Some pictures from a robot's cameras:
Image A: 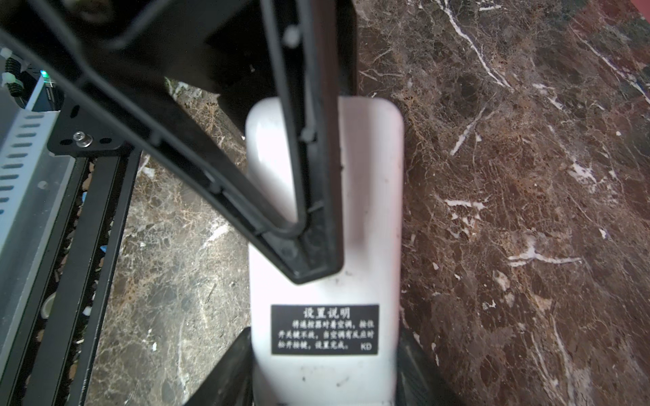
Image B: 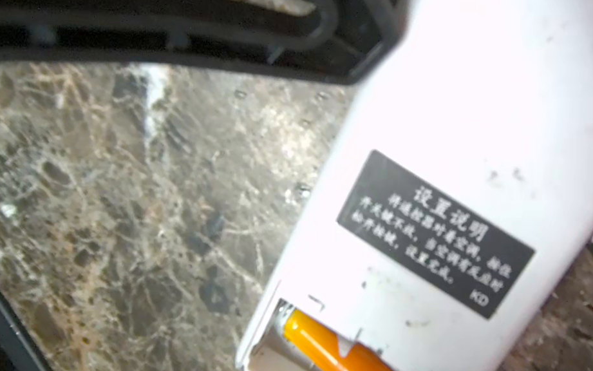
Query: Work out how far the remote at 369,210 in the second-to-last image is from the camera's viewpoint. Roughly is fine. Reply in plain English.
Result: Its depth is about 7 centimeters.
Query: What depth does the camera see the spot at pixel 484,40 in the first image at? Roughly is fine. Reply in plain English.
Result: The spot at pixel 484,40 in the first image sits about 32 centimeters away.
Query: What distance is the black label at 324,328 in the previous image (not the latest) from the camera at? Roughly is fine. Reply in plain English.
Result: It's 8 centimeters away.
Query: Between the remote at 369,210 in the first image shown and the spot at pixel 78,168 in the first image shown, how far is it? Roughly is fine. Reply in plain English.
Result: Roughly 29 centimeters.
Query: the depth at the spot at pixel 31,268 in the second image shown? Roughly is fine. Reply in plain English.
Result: That's 15 centimeters.
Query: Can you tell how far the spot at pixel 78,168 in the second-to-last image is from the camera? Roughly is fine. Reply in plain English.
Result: Maybe 22 centimeters.
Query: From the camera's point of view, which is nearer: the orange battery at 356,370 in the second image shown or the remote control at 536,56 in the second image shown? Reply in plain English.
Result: the remote control
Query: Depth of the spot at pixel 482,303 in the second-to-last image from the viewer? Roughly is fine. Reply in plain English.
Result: It's roughly 19 centimeters from the lens.
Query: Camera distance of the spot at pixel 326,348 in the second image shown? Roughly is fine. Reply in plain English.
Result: Estimated at 10 centimeters.
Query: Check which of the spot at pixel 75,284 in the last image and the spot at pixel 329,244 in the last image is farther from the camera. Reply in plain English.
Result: The spot at pixel 75,284 in the last image is further.
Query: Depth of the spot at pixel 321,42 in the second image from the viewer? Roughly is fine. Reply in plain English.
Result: Around 7 centimeters.
